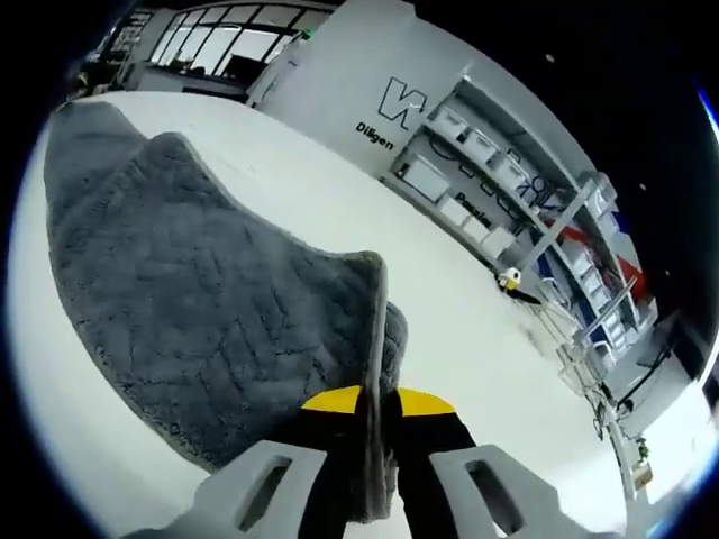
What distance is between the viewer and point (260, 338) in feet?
0.37

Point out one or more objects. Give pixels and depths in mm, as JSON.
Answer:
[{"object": "towel", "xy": [167, 270], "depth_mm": 97}, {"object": "table", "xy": [448, 326], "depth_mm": 290}]

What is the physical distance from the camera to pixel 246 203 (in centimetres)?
21.8

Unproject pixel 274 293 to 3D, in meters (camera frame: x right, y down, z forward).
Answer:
(-0.061, 0.008, 0.140)

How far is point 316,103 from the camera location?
2.01m

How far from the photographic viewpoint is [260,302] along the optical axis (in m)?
0.13

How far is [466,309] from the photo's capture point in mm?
378

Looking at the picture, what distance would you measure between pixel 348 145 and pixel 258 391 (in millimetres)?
2644

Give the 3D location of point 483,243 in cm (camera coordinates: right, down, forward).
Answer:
(104.4, -34.9, 205.2)

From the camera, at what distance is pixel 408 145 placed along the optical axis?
216.2 centimetres

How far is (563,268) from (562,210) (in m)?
0.80

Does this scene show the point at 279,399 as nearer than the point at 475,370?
Yes

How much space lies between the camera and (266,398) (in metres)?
0.09

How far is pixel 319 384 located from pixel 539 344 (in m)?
0.64

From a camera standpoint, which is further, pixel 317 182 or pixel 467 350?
pixel 317 182

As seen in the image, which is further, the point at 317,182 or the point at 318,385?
the point at 317,182

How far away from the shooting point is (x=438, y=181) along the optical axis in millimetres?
1957

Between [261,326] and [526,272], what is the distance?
7.329 ft
